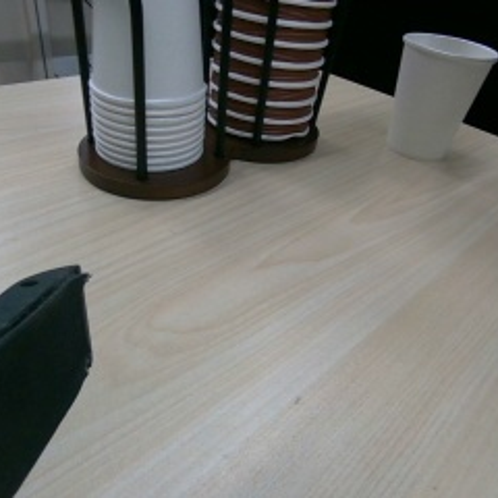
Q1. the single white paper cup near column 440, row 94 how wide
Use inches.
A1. Approximately 2.5 in.

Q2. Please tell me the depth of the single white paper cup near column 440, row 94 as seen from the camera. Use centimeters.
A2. Approximately 35.4 cm.

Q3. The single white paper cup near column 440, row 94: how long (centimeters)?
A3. I'd put the single white paper cup near column 440, row 94 at 10.4 cm.

